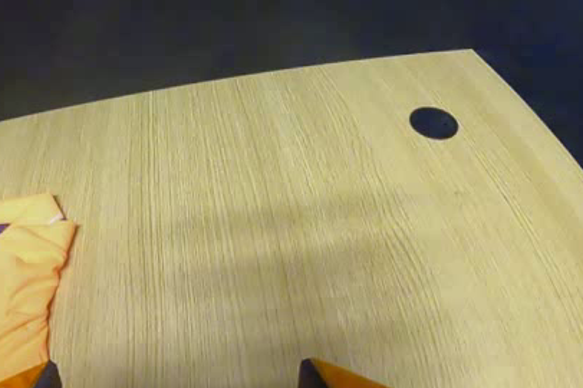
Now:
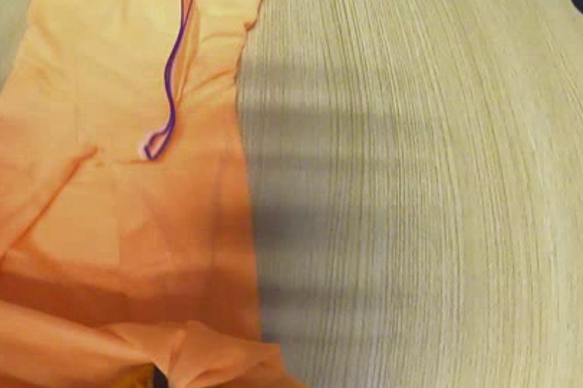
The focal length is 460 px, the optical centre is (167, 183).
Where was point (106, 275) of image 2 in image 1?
out of view
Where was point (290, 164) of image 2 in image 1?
out of view
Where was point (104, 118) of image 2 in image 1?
out of view
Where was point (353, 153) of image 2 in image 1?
[147, 379]
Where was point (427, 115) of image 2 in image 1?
[222, 326]
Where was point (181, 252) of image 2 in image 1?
out of view
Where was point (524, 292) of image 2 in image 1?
out of view
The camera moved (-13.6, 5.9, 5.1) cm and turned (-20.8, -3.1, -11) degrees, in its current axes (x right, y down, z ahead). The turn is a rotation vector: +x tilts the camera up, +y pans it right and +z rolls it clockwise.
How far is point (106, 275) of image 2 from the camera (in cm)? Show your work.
Match in image 1: out of view, so can't triangulate
Estimated depth ≈ 25.6 cm
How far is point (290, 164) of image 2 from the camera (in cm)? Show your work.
Match in image 1: out of view, so can't triangulate
Estimated depth ≈ 28.4 cm
